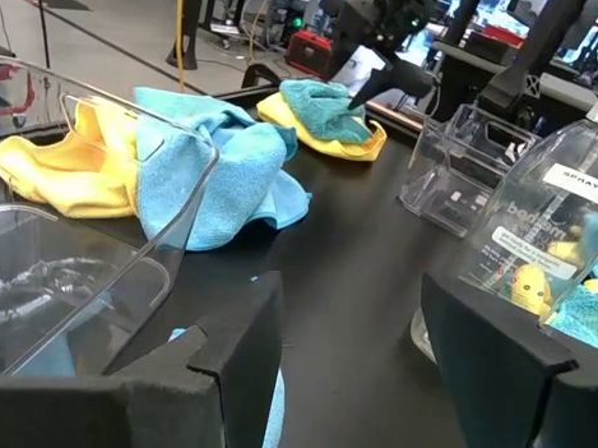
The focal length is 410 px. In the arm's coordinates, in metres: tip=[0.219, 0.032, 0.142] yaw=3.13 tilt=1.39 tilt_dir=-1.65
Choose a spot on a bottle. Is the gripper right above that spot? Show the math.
Bottle: pixel (559, 225)
Spot straight below the gripper: below the picture
Error right in the picture ≈ 0.145 m
Error up in the picture ≈ 0.123 m
Picture right, in the arm's axes = (cos(yaw), sin(yaw)) = (cos(3.13), sin(3.13)) = (-1.000, 0.012)
Picture up, in the arm's axes = (-sin(yaw), cos(yaw)) = (-0.012, -1.000)
Move = error right × picture right + error up × picture up = 0.145 × (-1.000, 0.012) + 0.123 × (-0.012, -1.000) = (-0.146, -0.121) m
Target = tip + move = (0.219, 0.032) + (-0.146, -0.121) = (0.073, -0.089) m
Length of the move = √((-0.146)² + (-0.121)²) = 0.190 m
Lined up (within 0.02 m)? 0.190 ≥ 0.02, so no
